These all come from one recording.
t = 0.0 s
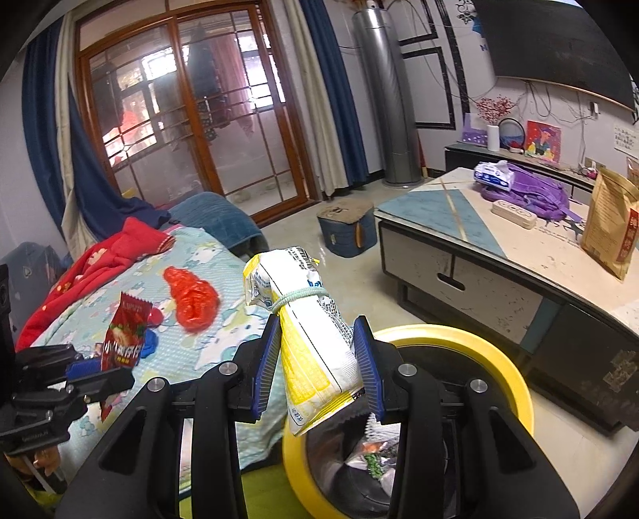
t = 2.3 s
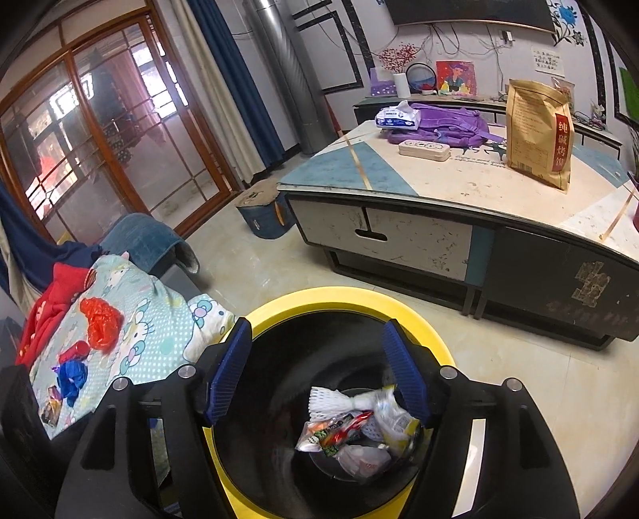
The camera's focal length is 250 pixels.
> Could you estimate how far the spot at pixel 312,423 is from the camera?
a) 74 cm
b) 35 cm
b
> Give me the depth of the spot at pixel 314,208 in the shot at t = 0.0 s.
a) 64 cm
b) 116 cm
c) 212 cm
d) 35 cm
c
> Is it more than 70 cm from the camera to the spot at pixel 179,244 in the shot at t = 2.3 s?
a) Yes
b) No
a
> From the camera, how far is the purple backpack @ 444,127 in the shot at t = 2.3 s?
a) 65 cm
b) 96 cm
a
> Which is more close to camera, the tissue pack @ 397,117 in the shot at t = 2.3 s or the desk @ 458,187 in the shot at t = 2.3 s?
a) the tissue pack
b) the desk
b
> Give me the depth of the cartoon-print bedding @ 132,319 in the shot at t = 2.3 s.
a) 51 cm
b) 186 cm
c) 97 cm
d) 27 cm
d
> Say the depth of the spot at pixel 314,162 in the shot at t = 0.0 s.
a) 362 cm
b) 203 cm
b
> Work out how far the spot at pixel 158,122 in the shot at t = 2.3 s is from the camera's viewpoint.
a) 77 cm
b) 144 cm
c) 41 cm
b
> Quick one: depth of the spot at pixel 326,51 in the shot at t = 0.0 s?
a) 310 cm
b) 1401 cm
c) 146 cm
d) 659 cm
c
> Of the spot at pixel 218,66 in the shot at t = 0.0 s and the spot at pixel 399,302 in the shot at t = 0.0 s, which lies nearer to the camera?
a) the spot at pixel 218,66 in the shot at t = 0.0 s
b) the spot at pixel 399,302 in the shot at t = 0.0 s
b
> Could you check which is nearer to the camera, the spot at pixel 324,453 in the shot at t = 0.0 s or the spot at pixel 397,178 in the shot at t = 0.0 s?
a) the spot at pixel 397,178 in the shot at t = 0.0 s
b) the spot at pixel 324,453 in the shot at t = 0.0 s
b
